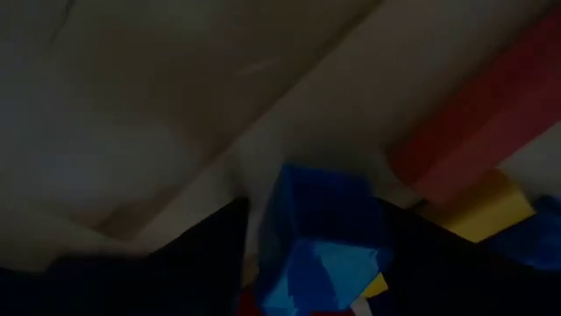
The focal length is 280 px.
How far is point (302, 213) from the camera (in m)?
0.08
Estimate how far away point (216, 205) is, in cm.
10.7
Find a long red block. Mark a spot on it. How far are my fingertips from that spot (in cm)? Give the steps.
Where the fingertips would meet: pixel (308, 210), depth ~ 11.0 cm
Long red block: pixel (479, 132), depth ~ 7.8 cm
Forward = object depth - fingertip depth = 7.8 - 11.0 = -3.2 cm
Right of the fingertips ~ 4.5 cm
Down from the fingertips ~ -2.7 cm
Straight-line distance = sqrt(forward**2 + right**2 + down**2) = sqrt((-3.2)**2 + 4.5**2 + (-2.7)**2) = 6.1 cm
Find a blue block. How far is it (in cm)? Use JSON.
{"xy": [324, 219], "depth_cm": 8.0}
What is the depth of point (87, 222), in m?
0.11
